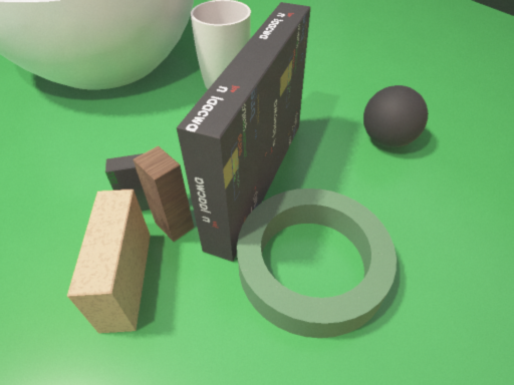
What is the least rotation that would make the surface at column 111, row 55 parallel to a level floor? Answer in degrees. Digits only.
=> 66
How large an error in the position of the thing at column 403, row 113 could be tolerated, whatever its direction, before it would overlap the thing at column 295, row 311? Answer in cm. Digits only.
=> 8.2
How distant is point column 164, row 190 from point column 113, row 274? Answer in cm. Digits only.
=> 6.4
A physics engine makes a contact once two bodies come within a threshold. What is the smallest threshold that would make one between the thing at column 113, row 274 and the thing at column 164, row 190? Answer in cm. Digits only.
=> 0.9
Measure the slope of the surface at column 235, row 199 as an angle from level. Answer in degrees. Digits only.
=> 90
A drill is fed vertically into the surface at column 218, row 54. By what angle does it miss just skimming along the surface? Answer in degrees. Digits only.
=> 2
